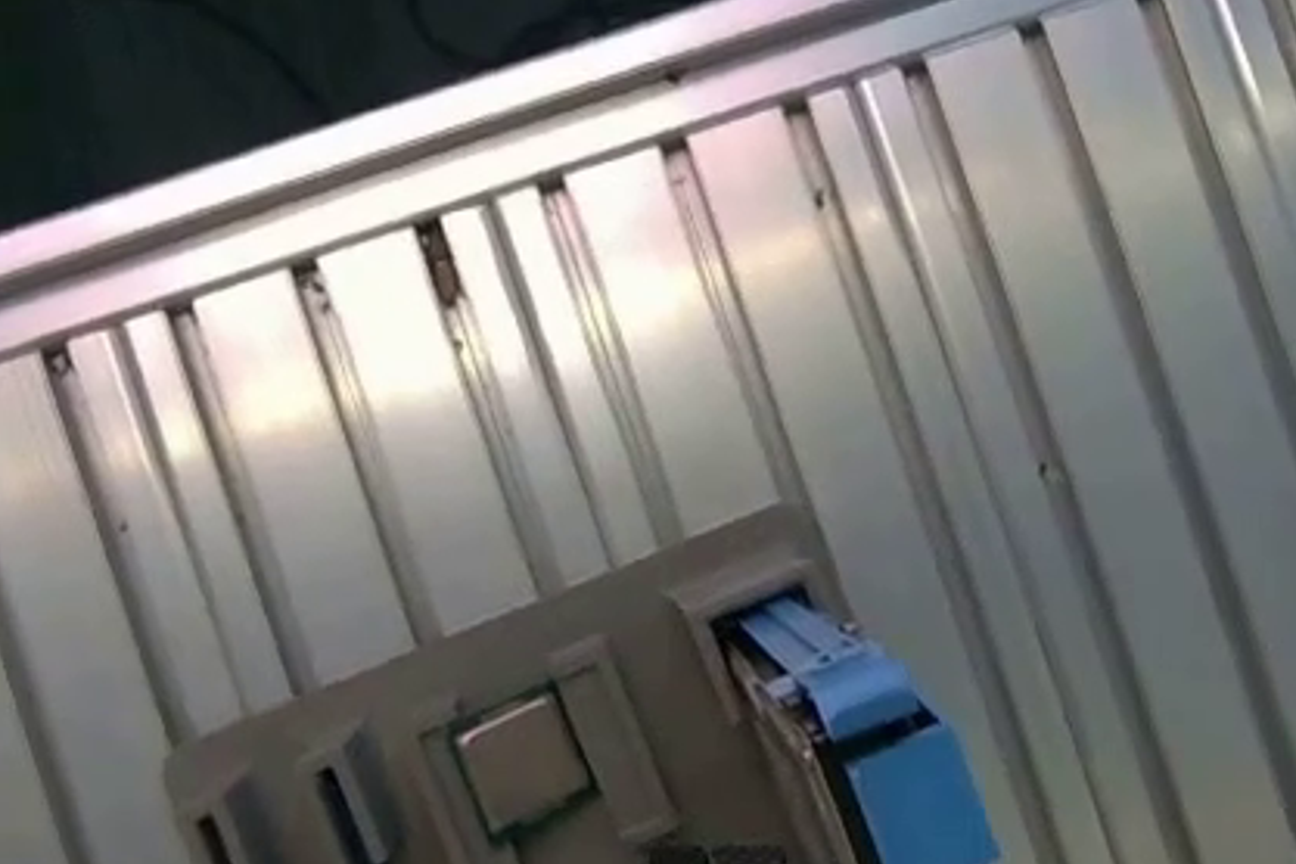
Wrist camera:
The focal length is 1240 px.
What width must the gripper clear to close on the processor chip? No need to be exact. Don't use digits. Three centimetres
At what distance from the camera does the processor chip appear? No need to be exact. Don't use digits. Thirty-six centimetres
